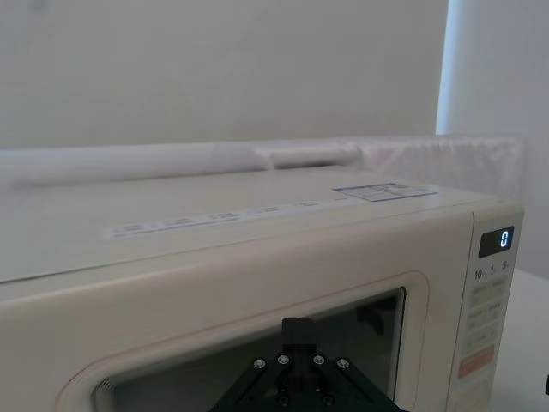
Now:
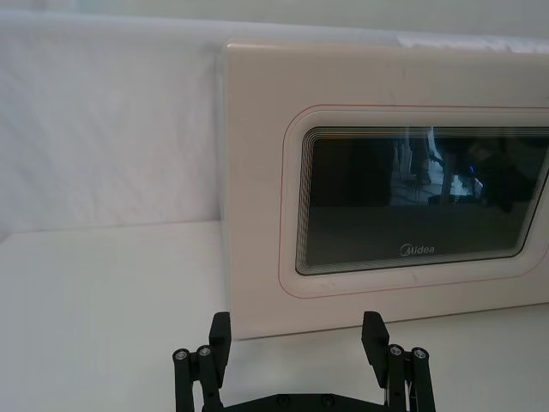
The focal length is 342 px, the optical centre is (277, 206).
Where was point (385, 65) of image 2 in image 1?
[190, 291]
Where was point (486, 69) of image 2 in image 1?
[315, 262]
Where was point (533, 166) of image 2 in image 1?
[387, 328]
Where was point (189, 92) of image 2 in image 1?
out of view
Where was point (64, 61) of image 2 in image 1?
out of view
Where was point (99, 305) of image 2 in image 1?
out of view
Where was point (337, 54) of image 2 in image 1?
[117, 295]
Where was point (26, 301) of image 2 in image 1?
out of view
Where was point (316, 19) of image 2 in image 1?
[168, 127]
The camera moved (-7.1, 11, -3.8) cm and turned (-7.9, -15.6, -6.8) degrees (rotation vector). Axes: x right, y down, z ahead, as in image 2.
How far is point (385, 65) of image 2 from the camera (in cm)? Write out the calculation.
In image 1: (190, 291)
Lens distortion: small
Corrected for the turn = (190, 291) rotated by (7.9, 15.6, 6.8) degrees = (280, 235)
Parallax in y = 235 - 65 = 170 px
Pixels from centre = 235 - 206 = 29 px
Depth = (focal length * move down - pixels from centre * move ahead) / parallax = (342 * 11 - 29 * (-3.8)) / 170 = (3762 - (-110.2)) / 170 = 3872.2 / 170 = 22.8 cm
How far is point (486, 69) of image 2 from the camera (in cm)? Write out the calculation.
In image 1: (315, 262)
Lens distortion: small
Corrected for the turn = (315, 262) rotated by (7.9, 15.6, 6.8) degrees = (409, 226)
Parallax in y = 226 - 69 = 157 px
Pixels from centre = 226 - 206 = 20 px
Depth = (focal length * move down - pixels from centre * move ahead) / parallax = (342 * 11 - 20 * (-3.8)) / 157 = (3762 - (-76)) / 157 = 3838 / 157 = 24.4 cm
